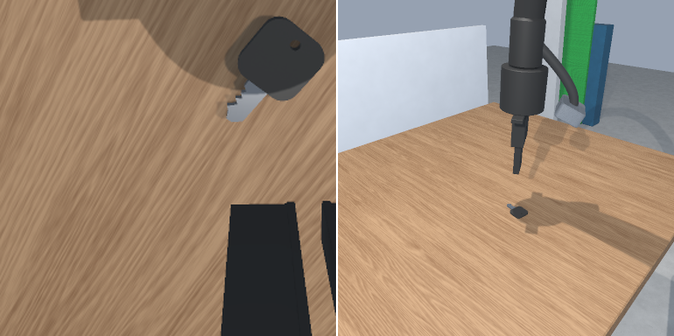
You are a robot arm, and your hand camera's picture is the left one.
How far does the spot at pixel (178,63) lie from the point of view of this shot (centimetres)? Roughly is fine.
19 cm
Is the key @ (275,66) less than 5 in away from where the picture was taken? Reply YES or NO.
NO
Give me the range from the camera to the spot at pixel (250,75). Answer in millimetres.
183 mm
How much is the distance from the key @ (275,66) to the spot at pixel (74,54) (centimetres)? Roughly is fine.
7 cm
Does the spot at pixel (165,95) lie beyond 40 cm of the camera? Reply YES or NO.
NO
